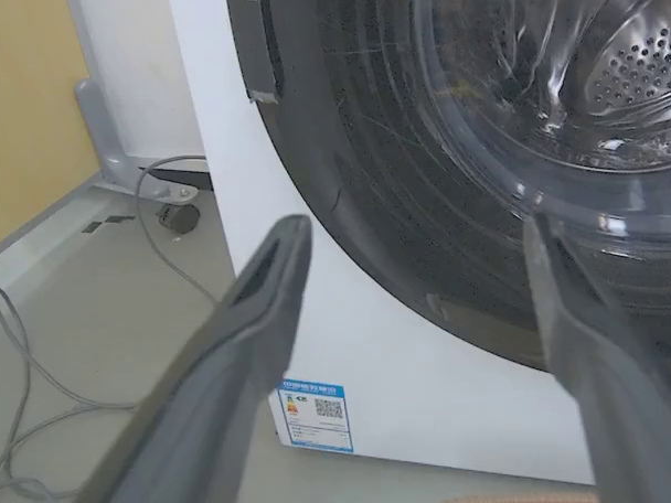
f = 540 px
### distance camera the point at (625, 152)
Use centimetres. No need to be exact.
~35 cm

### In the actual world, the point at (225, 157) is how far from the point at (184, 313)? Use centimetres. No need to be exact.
~50 cm

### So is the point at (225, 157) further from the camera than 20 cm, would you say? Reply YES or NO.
YES

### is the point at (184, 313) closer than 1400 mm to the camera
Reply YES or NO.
YES

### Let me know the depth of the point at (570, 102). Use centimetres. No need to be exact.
~34 cm

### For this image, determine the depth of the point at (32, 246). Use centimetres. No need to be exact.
~98 cm

